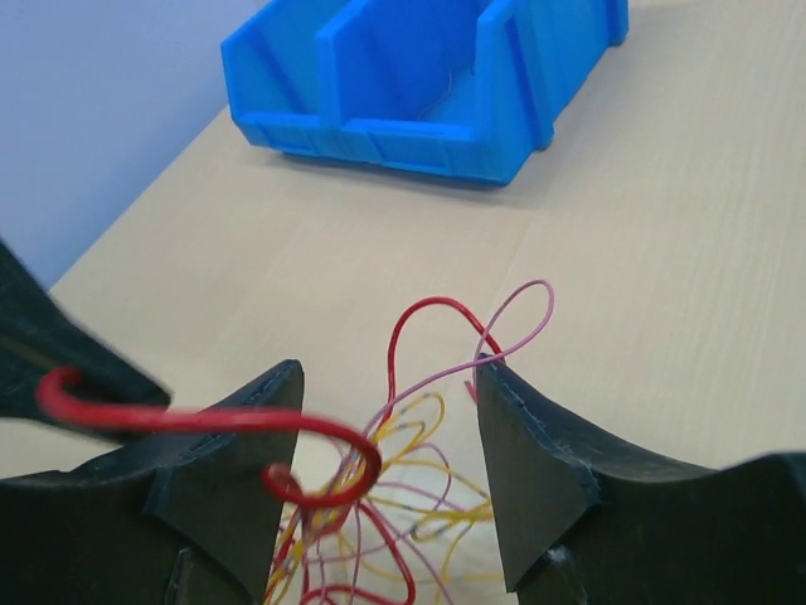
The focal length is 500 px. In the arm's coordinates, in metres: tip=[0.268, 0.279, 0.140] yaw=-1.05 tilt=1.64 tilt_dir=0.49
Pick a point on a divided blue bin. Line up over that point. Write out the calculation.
Divided blue bin: pixel (435, 87)
Going straight down, the gripper lands at: (496, 512)
Gap right in the image ≈ 0.003 m
Gap up in the image ≈ 0.377 m
Image right, in the arm's axes = (cos(yaw), sin(yaw)) = (cos(-1.05), sin(-1.05)) = (0.498, -0.867)
Image up, in the arm's axes = (-sin(yaw), cos(yaw)) = (0.867, 0.498)
Move = gap right * image right + gap up * image up = 0.003 * (0.498, -0.867) + 0.377 * (0.867, 0.498) = (0.328, 0.185) m
Target = tip + move = (0.268, 0.279) + (0.328, 0.185) = (0.596, 0.464) m
Distance to move = sqrt(0.328^2 + 0.185^2) = 0.377 m
Lined up to begin with (within 0.02 m)? 0.377 >= 0.02, so no
